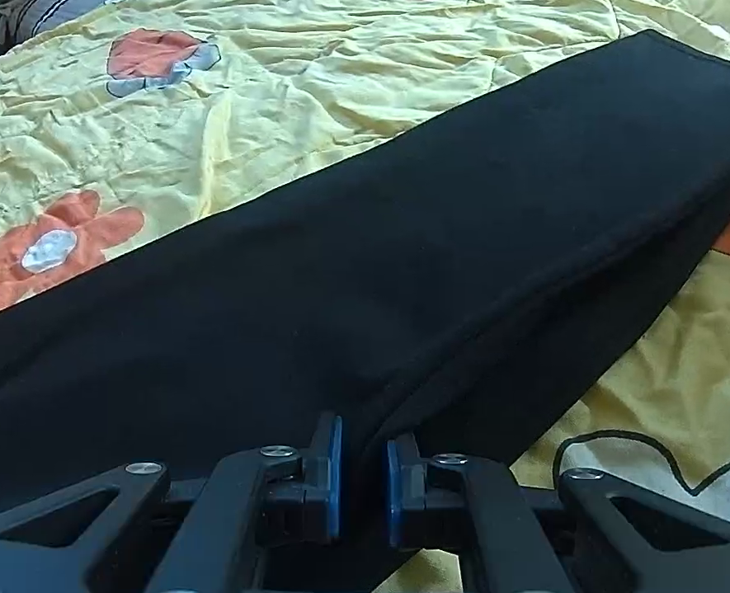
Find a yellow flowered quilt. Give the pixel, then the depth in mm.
(287, 44), 455 millimetres

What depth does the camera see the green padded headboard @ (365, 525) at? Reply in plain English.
There isn't a green padded headboard in this view.

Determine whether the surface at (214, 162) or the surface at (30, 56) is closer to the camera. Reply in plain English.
Comparing how far the surface at (214, 162) and the surface at (30, 56) are from the camera, the nearer is the surface at (214, 162).

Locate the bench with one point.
I can't find the bench in this picture.

